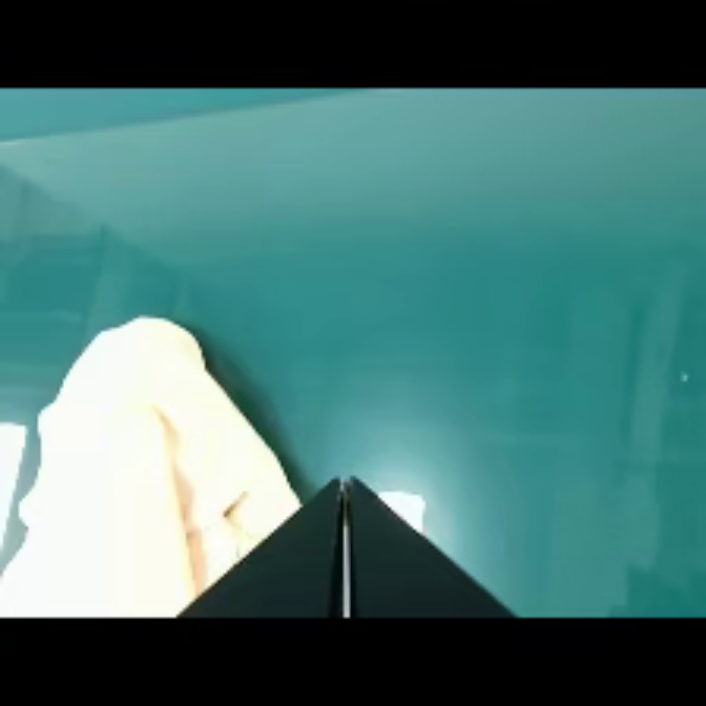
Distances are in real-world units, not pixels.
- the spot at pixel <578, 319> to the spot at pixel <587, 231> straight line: 68 millimeters
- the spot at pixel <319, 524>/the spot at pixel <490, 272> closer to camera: the spot at pixel <319, 524>
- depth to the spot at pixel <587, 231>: 528 millimeters
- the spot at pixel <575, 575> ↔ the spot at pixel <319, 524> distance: 395 millimeters
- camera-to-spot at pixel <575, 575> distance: 478 millimeters
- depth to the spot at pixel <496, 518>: 508 millimeters
